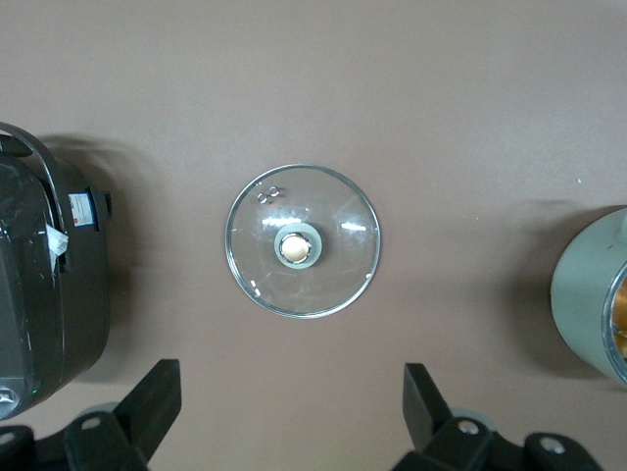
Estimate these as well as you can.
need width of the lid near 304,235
240mm.
